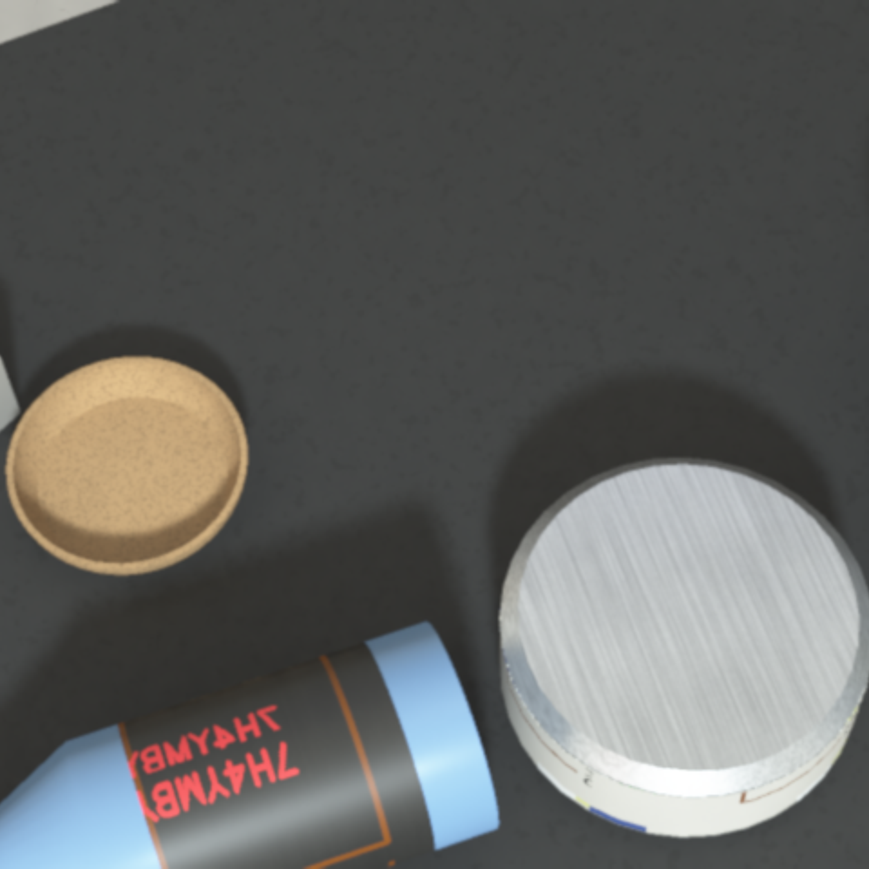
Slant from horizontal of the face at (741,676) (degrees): 0 deg
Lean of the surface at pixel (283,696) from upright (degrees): 62 deg
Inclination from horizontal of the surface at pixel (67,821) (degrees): 25 deg
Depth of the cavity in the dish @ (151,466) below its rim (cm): 1.0 centimeters
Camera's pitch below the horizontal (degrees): 61 deg
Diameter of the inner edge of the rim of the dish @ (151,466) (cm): 5.8 centimeters
